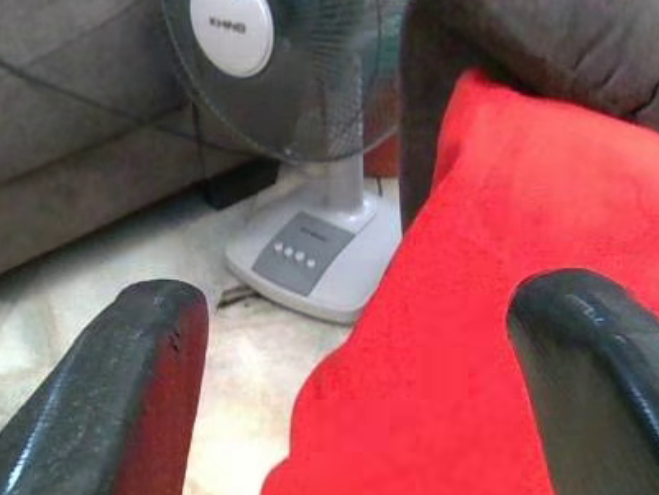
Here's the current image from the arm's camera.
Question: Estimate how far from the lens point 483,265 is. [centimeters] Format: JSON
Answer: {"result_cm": 37.3}

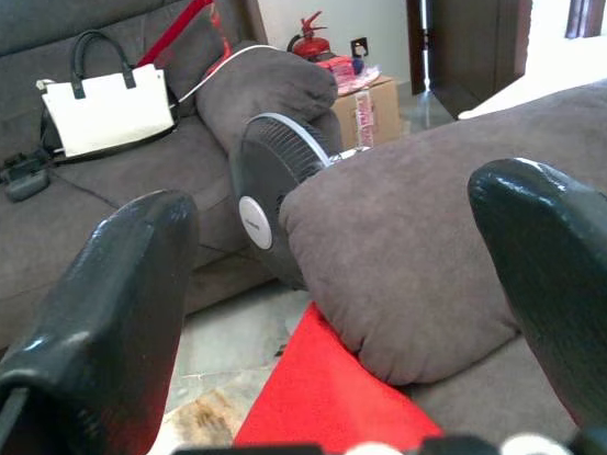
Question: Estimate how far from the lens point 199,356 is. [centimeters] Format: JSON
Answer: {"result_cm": 109.7}

